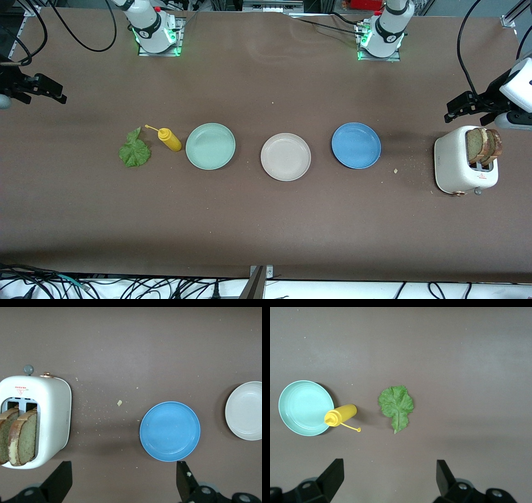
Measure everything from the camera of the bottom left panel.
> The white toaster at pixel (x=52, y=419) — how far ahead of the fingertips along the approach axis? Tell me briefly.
The white toaster at pixel (x=52, y=419): 10.3 in.
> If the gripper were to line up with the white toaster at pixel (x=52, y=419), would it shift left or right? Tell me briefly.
The answer is left.
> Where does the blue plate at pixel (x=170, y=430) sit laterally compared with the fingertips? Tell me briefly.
Something like 4.8 in to the right.
